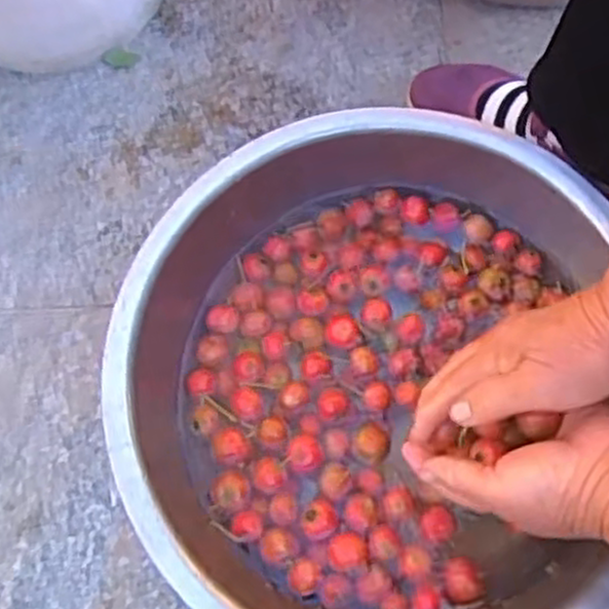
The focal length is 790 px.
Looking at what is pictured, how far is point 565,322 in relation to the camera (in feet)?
1.386

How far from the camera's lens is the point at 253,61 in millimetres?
765

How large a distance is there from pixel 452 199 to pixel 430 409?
0.707 ft

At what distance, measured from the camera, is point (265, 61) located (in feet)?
2.510

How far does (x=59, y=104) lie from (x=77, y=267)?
0.576 feet

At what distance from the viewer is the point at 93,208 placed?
723 millimetres

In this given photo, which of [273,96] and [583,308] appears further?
[273,96]

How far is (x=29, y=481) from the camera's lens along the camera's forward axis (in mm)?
656

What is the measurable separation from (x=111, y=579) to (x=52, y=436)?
0.120 metres

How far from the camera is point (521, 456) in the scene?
450 millimetres

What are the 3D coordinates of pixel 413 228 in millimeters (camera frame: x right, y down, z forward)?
(91, -65, 642)

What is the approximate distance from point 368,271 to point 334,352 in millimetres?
70

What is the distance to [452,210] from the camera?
0.641 meters

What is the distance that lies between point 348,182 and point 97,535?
33.6 centimetres

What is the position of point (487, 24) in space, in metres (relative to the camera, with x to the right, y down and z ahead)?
(0.187, -0.286, 0.760)

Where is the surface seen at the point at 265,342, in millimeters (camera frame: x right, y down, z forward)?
(-29, 27, 622)

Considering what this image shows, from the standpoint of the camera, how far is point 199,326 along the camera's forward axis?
63.2 cm

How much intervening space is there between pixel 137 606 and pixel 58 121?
0.434 m

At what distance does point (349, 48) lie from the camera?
756mm
